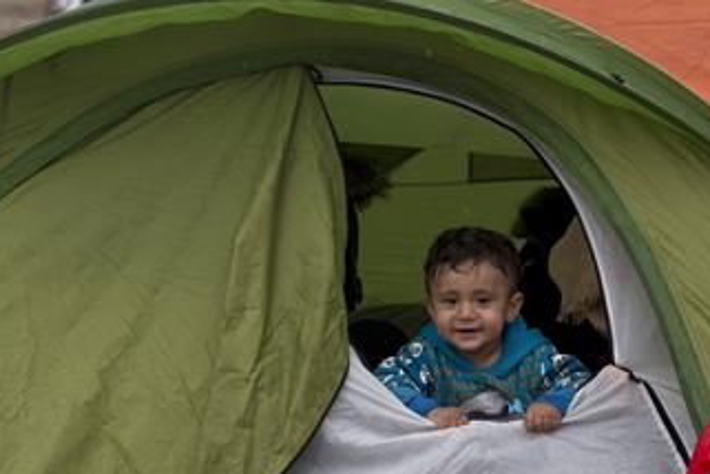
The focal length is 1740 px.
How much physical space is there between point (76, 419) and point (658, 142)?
4.71ft

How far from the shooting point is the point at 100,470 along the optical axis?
3.68 meters

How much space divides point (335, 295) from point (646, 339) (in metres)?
0.70

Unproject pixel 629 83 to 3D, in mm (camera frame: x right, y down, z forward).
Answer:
(604, -338, 3816)

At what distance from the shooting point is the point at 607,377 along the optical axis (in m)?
3.83

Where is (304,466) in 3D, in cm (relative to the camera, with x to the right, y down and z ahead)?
(-11, 49, 378)

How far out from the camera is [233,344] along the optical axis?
3775mm

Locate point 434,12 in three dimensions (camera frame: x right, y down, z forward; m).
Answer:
(0.17, -0.47, 3.64)

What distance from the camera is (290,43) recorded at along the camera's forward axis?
13.1 feet

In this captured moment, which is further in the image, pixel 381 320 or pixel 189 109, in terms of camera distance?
pixel 381 320

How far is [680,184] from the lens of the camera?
393cm

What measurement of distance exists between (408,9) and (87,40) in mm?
779

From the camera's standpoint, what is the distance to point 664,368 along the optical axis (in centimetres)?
386

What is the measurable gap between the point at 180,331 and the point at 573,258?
1449 millimetres

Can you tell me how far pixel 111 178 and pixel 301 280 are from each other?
0.50 m

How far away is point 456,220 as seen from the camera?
553 centimetres

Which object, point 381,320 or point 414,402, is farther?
point 381,320

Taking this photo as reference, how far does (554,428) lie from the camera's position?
3777 millimetres

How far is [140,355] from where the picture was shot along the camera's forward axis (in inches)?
149

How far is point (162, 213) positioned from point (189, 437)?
1.70ft

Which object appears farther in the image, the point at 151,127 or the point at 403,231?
the point at 403,231
